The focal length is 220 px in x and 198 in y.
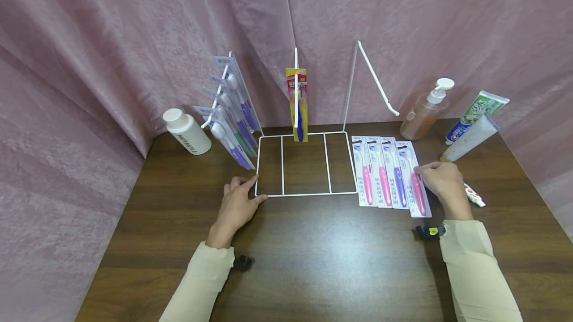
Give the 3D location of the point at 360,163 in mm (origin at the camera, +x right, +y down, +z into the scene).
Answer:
(188, 11, 569)

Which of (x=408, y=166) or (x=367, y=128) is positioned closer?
(x=408, y=166)

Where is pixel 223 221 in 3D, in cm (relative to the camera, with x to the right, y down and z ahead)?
(-13.1, 13.5, 42.8)

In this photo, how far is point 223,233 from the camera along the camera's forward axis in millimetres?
414

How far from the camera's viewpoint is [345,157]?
0.584 meters

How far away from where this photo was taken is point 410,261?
0.437 metres

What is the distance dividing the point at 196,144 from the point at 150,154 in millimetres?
183

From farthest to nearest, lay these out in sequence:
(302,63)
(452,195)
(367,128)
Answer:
(367,128) → (302,63) → (452,195)

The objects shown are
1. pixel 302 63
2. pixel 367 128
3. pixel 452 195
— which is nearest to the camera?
pixel 452 195

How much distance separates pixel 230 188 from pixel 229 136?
0.183 meters

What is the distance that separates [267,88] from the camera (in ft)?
1.706

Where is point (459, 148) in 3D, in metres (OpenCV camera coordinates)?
(0.385, -0.030, 0.489)

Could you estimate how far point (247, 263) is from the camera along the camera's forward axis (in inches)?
17.58

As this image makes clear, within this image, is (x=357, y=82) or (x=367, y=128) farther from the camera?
(x=367, y=128)

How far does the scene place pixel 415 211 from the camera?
48.8 centimetres

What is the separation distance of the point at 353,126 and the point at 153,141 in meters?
0.627

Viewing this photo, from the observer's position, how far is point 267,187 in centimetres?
55.9

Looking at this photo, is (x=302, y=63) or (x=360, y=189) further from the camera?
(x=360, y=189)

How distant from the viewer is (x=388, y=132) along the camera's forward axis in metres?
0.621

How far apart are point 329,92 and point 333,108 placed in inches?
2.59

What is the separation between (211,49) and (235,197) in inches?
13.32

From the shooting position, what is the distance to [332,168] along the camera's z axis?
0.570 meters

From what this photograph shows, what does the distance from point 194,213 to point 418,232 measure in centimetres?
52.3
